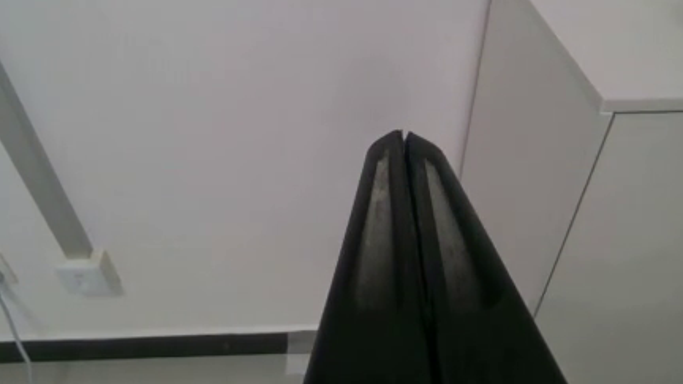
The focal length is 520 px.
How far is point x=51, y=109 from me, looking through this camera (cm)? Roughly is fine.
Estimated at 66 centimeters.
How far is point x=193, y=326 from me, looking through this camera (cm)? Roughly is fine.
Estimated at 100 centimeters.
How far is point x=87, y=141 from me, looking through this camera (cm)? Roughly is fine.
Estimated at 70 centimeters.
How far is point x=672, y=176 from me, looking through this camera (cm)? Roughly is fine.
Estimated at 37 centimeters.
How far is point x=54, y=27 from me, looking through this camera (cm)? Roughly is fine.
Estimated at 59 centimeters.
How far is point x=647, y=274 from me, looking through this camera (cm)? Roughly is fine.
Estimated at 46 centimeters.
